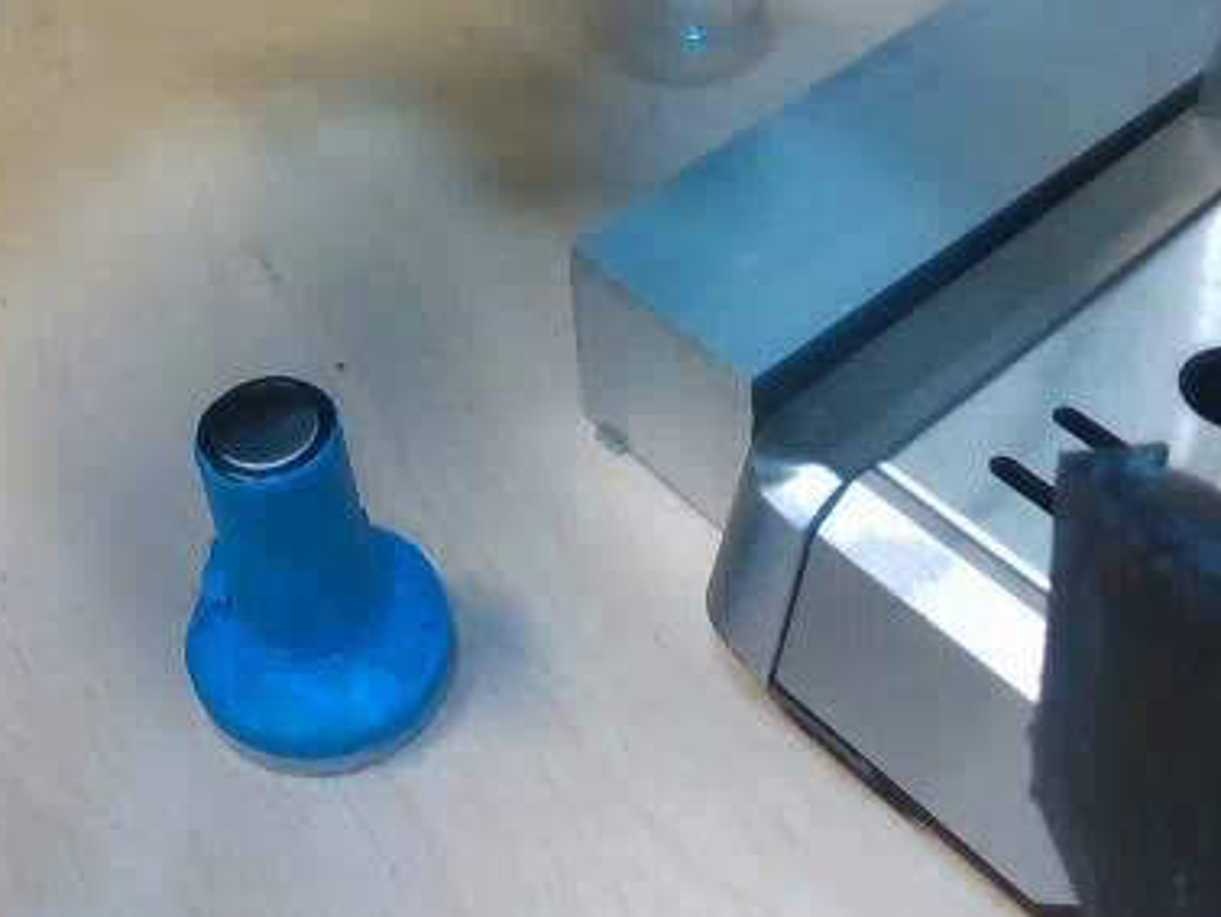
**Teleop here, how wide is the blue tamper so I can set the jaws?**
around 4.4 centimeters

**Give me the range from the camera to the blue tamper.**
around 35.8 centimeters

